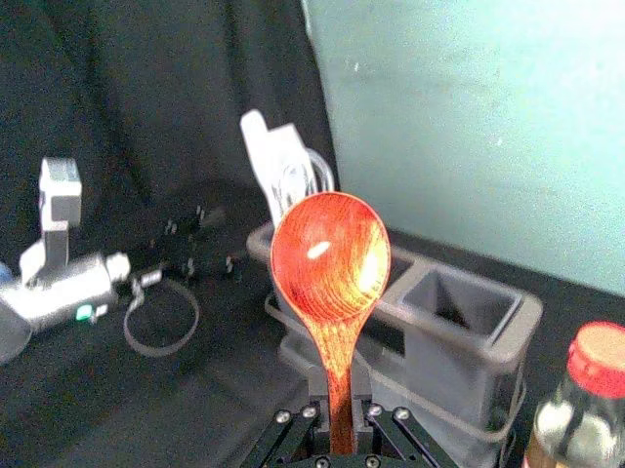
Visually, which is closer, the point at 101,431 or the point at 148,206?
the point at 101,431

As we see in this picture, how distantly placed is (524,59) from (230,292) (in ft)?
2.00

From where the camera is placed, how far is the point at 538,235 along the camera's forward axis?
0.78m

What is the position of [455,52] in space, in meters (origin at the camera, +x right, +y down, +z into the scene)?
(0.263, -0.336, 0.700)

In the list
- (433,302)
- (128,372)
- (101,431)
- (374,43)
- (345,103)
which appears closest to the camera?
(433,302)

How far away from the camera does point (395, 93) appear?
2.700 feet

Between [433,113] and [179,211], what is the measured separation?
0.57 meters

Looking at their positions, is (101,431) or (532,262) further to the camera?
(532,262)

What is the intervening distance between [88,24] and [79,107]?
0.14 meters

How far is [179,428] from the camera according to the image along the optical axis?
1.266ft

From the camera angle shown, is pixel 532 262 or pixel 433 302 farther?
pixel 532 262

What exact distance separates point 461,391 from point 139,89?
2.530 feet

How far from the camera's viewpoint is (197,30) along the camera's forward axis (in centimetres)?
77.3

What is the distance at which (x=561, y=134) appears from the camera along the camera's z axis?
657 mm

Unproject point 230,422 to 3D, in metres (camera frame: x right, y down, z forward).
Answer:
(-0.081, 0.188, 0.382)

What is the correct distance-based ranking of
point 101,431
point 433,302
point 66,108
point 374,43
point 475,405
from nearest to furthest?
1. point 475,405
2. point 433,302
3. point 101,431
4. point 66,108
5. point 374,43

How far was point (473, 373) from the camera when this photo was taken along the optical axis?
0.791ft

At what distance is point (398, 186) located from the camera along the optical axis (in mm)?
950

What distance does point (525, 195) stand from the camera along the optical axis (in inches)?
29.59

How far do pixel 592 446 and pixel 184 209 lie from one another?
749mm

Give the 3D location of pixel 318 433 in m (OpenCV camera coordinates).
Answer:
(0.002, 0.066, 0.127)

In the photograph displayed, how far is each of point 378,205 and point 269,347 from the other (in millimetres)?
649

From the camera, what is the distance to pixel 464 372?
9.70 inches
